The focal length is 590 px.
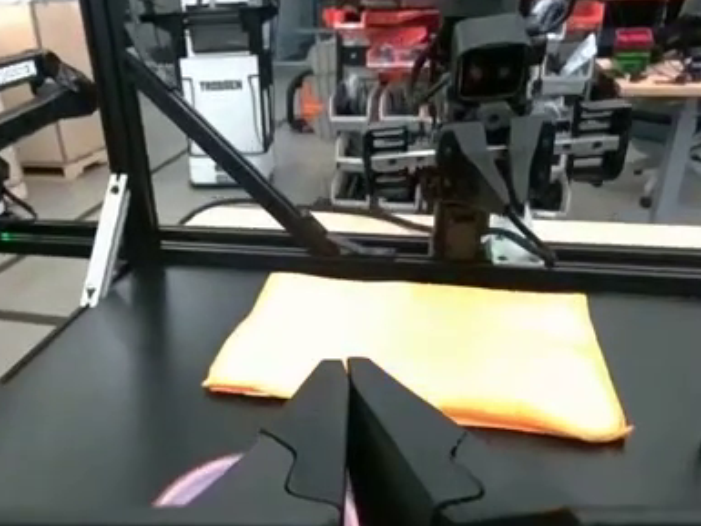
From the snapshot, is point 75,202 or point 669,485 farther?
point 75,202

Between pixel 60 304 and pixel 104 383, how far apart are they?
2036 mm

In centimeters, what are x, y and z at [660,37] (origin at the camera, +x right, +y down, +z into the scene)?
(111.5, -81.8, 229.1)

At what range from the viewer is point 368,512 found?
0.08 meters

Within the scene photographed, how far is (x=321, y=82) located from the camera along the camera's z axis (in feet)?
8.25

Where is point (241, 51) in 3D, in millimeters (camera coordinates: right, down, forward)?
(-611, -1172, 3262)

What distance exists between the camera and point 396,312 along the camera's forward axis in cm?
53.6

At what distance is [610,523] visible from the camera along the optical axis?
0.04 m

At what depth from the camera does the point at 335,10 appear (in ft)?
7.25

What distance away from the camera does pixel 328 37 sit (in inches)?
90.06

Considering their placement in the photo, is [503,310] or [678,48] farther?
[678,48]

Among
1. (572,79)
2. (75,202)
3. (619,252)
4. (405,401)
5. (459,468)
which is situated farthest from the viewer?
(75,202)

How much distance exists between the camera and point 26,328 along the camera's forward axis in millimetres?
2090

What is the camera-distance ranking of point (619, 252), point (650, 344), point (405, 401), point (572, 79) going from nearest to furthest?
1. point (405, 401)
2. point (650, 344)
3. point (619, 252)
4. point (572, 79)

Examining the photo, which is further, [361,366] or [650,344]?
[650,344]

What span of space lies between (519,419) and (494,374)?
0.04 meters

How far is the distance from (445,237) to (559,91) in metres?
1.60

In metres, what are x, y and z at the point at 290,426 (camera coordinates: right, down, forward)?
(-0.008, 0.021, 0.075)

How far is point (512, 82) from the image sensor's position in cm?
43.4

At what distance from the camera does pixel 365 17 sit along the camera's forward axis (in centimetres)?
215.8

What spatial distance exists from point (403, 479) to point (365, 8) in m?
2.28

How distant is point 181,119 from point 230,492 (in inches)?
23.08

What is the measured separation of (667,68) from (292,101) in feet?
6.79
